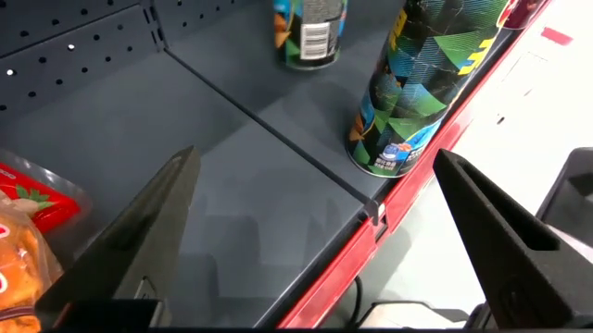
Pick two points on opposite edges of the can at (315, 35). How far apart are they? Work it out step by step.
True size ≈ 6.7 cm
Edges: (275, 35), (341, 35)
Size in pixels = 341 - 275 = 66 px
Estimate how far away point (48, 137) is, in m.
0.270
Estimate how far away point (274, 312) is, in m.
0.207
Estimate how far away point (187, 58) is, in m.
0.342
